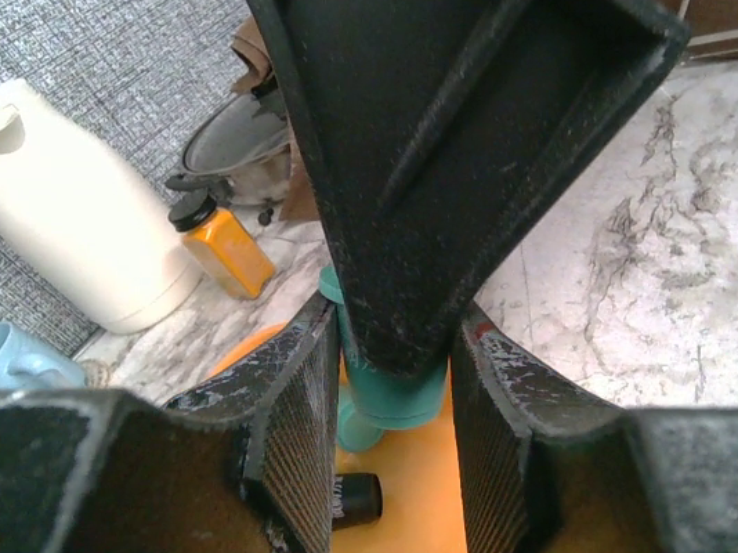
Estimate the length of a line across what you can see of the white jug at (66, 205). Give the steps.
Real size ≈ 12.7 cm
Edges: (20, 256), (115, 153)
Size in the image = √((115 - 20)² + (256 - 153)²) = 140 px
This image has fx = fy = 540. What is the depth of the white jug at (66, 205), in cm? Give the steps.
Distance from the camera = focal length · real size / size in the image = 540 · 12.7 / 140 = 49.0 cm
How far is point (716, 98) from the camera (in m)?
0.459
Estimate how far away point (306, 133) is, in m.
0.093
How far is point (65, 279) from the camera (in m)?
0.517
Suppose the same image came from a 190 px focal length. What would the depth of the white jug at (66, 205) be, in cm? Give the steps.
Distance from the camera = focal length · real size / size in the image = 190 · 12.7 / 140 = 17.2 cm
